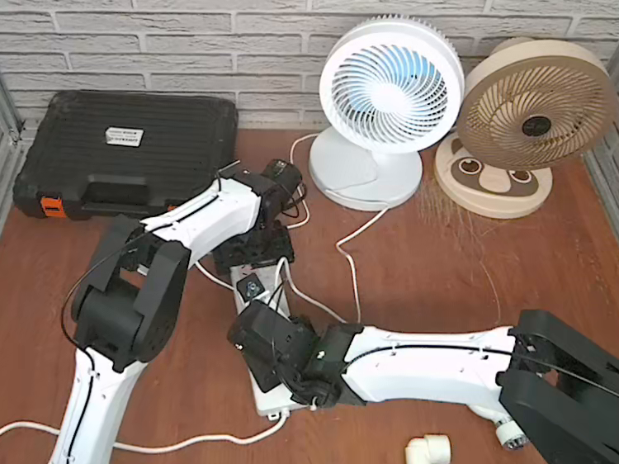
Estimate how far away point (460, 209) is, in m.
1.106
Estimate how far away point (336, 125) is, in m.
0.988
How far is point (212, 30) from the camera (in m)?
1.093
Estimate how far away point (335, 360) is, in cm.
62.9
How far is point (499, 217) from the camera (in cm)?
108.9
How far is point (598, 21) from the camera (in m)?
1.075
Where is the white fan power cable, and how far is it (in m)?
(349, 234), 1.052 m
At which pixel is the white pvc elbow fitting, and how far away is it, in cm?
(422, 453), 80.9 cm
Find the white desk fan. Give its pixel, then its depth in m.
(390, 89), 0.905 m
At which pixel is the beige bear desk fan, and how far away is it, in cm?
(532, 110), 92.1 cm
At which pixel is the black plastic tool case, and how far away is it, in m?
(94, 156), 1.088 m
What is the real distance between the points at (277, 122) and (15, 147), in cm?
54.8
